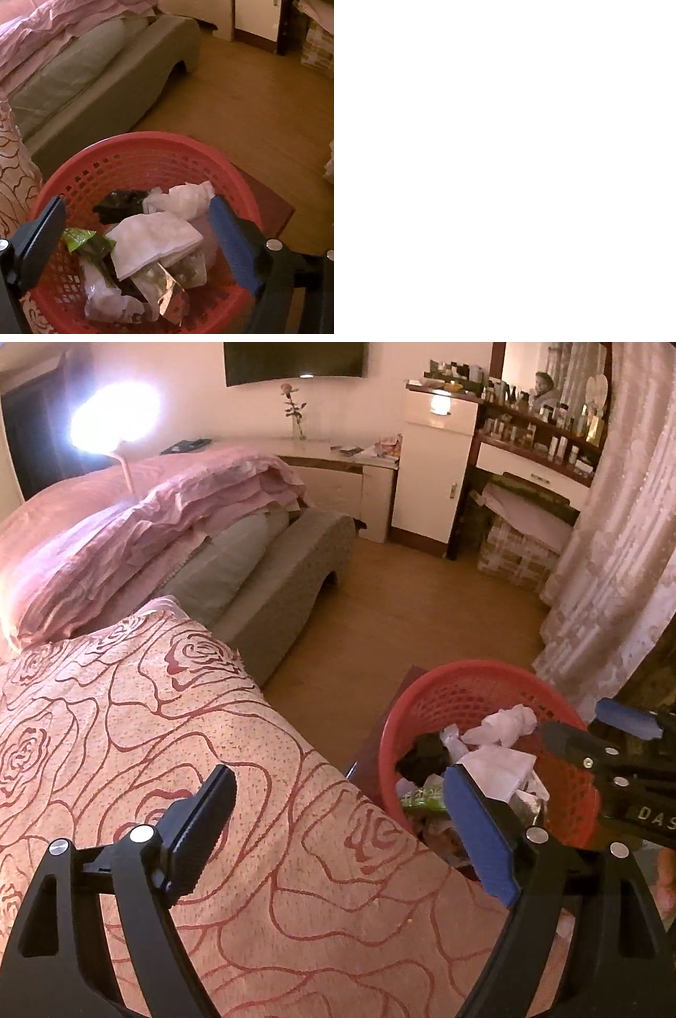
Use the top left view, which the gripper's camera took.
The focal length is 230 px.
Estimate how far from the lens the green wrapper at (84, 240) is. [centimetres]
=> 18.8 centimetres.
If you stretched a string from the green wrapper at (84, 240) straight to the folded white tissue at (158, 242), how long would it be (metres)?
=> About 0.066 metres.
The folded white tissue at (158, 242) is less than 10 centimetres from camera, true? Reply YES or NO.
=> NO
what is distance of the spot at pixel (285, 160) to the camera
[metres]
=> The camera is 0.784 metres from the spot at pixel (285, 160).
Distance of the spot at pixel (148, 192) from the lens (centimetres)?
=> About 27.4 centimetres.
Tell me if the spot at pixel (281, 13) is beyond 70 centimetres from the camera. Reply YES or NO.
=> YES
